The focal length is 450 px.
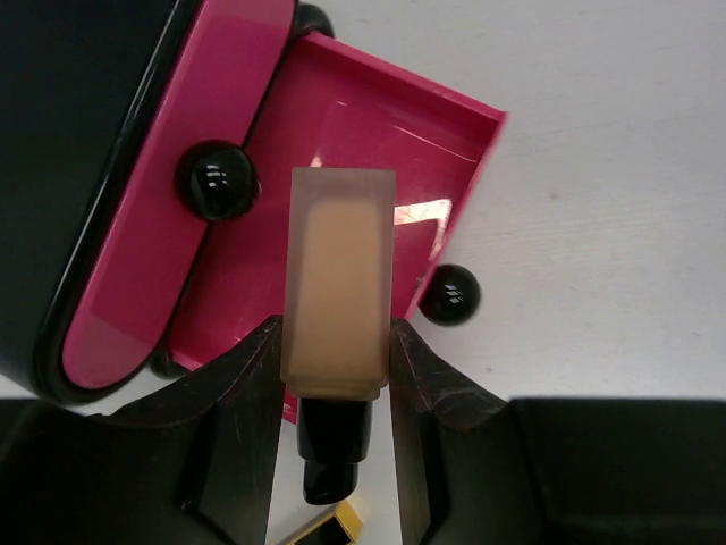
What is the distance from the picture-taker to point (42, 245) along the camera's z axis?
0.144m

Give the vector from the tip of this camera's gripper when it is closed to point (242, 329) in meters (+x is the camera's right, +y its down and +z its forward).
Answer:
(-0.056, 0.012, 0.093)

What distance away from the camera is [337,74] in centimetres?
22.3

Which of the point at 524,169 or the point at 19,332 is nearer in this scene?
the point at 19,332

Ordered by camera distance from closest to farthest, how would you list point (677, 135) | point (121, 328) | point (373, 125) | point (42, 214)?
point (42, 214) → point (121, 328) → point (373, 125) → point (677, 135)

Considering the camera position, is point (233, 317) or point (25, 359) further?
point (233, 317)

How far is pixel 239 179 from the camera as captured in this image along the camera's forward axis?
158 mm

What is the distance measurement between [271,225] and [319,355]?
0.420 ft

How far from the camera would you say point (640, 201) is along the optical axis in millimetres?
271

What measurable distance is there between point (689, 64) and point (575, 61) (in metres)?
0.064

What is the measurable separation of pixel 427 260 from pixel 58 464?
194 mm

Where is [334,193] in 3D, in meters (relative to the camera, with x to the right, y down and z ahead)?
(-0.006, -0.025, 0.133)

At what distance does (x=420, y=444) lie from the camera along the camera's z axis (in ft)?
0.218

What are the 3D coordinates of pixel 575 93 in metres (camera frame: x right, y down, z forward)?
(0.142, -0.117, 0.282)

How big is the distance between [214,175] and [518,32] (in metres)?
0.244

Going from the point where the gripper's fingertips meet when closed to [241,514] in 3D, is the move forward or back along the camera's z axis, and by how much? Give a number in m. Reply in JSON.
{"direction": "back", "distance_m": 0.062}

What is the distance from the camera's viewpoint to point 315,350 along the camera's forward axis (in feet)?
0.425

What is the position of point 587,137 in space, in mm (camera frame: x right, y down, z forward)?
(147, -88, 279)

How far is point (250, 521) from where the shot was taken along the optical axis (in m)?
0.094

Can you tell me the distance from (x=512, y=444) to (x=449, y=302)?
0.559 ft

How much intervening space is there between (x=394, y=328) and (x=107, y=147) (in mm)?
107

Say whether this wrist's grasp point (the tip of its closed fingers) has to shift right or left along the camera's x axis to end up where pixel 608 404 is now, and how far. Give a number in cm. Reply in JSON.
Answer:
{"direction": "right", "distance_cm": 2.5}

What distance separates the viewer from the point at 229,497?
0.263 ft

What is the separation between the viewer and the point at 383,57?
310 millimetres

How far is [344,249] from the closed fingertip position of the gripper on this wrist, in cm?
3.1

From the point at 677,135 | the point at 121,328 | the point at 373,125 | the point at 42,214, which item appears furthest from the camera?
the point at 677,135

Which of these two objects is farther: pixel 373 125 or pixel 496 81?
pixel 496 81
